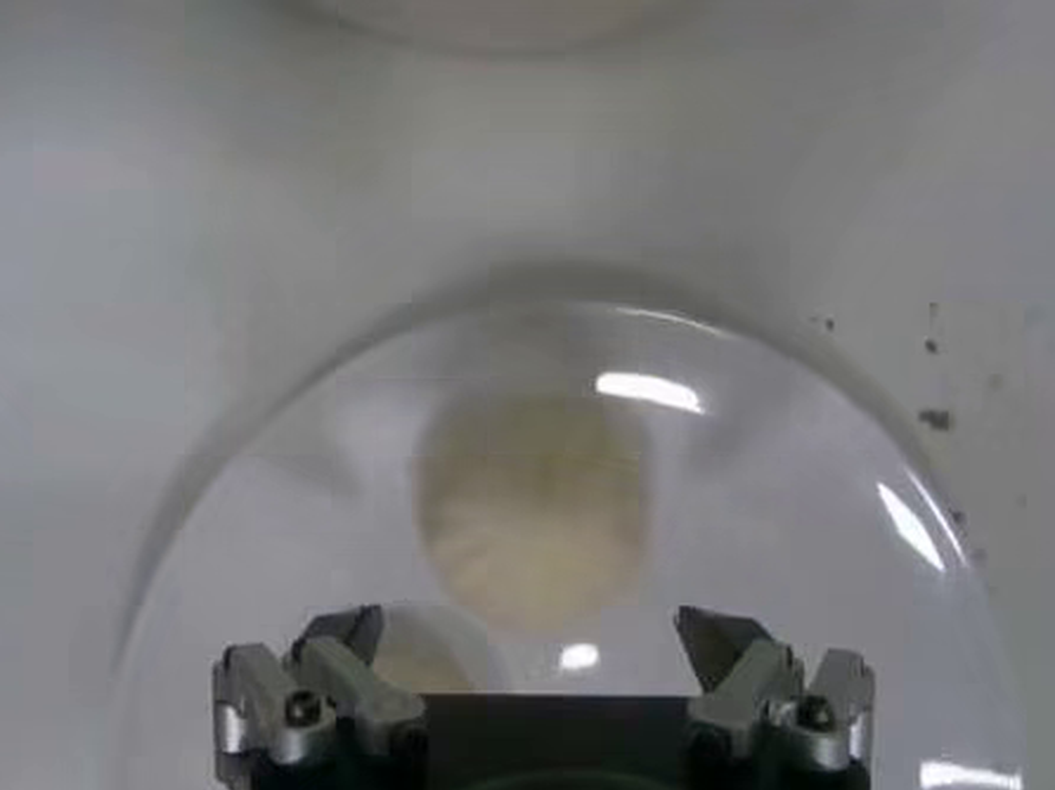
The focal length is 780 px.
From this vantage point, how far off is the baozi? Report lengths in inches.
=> 10.6 inches.
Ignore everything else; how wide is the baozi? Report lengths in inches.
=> 3.2 inches.
